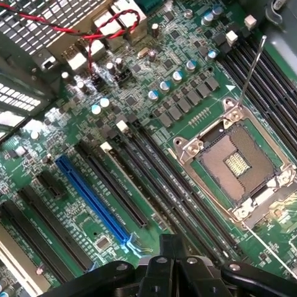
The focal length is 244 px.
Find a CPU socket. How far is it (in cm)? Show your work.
Position in the image: (240, 163)
Edges: (203, 190), (270, 135)
Size in the image = sqrt((270 - 203)**2 + (190 - 135)**2) = 87 px
Physical size ~ 7.8 cm
Depth = focal length * physical size / size in the image = 244 * 7.8 / 87 = 21.9 cm
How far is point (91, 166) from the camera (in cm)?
20.2
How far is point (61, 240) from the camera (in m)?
0.203
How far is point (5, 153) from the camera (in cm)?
21.2
